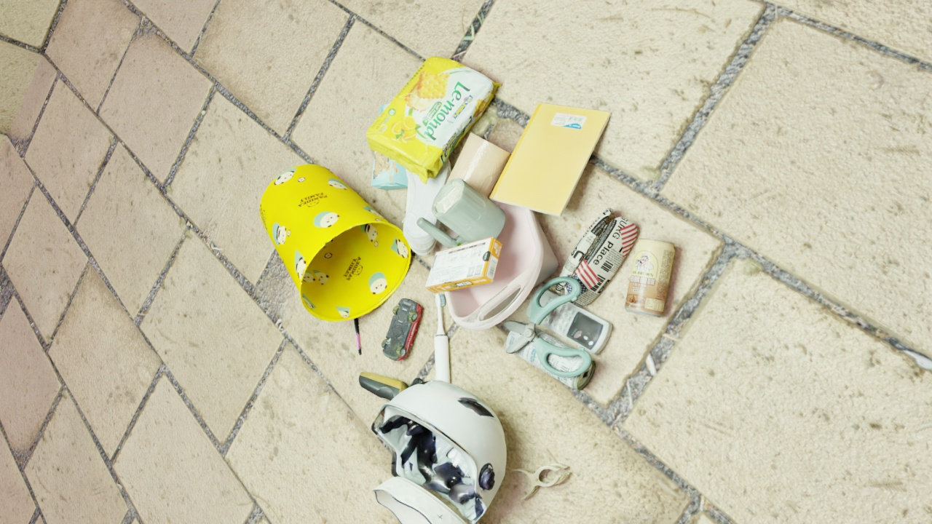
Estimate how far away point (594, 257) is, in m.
1.042
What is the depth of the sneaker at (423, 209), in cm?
127.9
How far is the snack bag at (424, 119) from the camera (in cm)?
126.0
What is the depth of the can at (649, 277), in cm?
102.5
